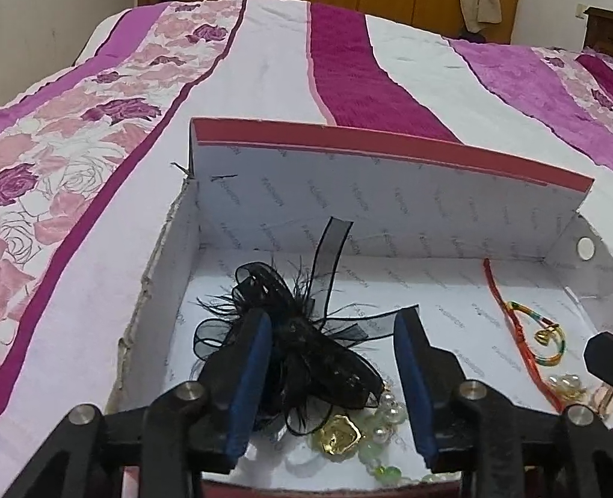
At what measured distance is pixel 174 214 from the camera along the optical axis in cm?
17.4

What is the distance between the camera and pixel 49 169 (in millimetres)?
282

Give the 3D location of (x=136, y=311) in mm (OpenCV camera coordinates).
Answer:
(-64, 24, 128)

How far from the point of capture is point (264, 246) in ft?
0.780

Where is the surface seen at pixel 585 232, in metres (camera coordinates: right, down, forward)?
(0.202, -0.009, 0.213)

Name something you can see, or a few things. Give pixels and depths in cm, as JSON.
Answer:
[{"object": "bed", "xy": [275, 46], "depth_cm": 80.1}, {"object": "open box", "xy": [456, 183], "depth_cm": 21.0}]

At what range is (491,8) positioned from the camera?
1.907 metres

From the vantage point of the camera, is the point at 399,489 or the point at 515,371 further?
the point at 515,371

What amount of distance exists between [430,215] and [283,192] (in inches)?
3.73

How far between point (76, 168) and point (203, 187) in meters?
0.172

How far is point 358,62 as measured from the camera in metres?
0.804

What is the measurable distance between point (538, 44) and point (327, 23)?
5.935ft

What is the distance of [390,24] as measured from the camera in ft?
3.250

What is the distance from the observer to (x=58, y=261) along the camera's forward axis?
199 millimetres

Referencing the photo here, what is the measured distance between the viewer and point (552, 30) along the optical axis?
162.2 cm

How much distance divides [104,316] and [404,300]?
0.171 metres

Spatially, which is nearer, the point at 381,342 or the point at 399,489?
the point at 399,489
